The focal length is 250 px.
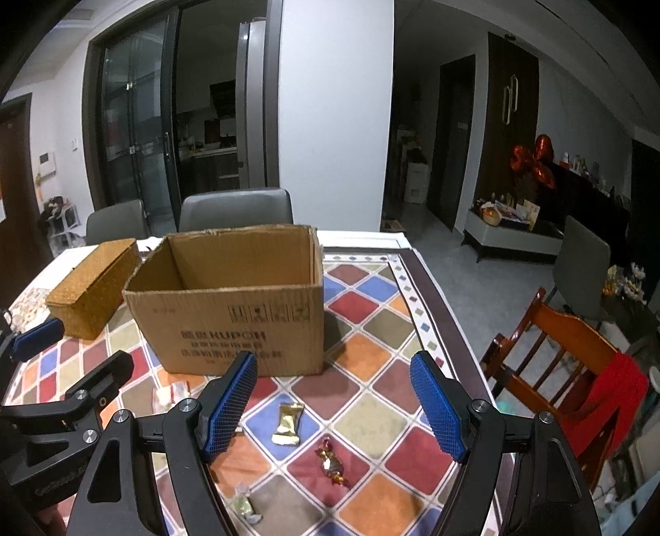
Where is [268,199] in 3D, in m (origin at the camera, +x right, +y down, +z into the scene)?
(-0.191, -0.247, 0.702)

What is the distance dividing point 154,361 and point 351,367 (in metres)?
0.304

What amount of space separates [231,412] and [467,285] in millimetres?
2012

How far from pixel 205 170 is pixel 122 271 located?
323.0 centimetres

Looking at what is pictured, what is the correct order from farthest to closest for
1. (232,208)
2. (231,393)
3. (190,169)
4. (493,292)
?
(190,169)
(493,292)
(232,208)
(231,393)

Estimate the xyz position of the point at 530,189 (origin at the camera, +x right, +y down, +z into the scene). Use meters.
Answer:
(1.969, -0.949, 1.858)

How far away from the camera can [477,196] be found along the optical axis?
2.073m

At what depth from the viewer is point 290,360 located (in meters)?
0.294

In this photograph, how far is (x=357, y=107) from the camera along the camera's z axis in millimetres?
1089

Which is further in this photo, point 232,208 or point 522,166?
point 522,166

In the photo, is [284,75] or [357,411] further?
[284,75]

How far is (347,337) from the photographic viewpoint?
0.383 metres

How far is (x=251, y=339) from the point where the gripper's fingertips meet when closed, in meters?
0.165

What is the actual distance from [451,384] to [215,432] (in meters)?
0.088

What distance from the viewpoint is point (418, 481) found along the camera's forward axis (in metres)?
0.201

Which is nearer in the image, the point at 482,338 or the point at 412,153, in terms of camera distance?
the point at 482,338

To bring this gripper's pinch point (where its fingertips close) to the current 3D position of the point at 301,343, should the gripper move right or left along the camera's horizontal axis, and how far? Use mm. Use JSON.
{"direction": "left", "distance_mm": 37}

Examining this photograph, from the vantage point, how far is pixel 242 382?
9.6cm

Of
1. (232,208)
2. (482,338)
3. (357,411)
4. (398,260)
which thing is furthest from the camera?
(482,338)

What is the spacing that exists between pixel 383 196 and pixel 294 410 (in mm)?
1341

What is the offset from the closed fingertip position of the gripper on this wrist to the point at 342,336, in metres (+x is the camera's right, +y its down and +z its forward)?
(0.013, 0.043, 0.253)

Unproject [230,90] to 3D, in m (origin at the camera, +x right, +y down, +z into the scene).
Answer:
(-1.382, -2.593, 2.457)

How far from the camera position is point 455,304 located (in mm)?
1595

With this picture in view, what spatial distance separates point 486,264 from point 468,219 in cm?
46.5

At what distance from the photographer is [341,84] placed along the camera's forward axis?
1009mm

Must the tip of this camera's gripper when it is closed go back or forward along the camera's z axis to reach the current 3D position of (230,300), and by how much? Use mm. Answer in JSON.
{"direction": "forward", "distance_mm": 99}

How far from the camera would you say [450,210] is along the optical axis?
8.792 feet
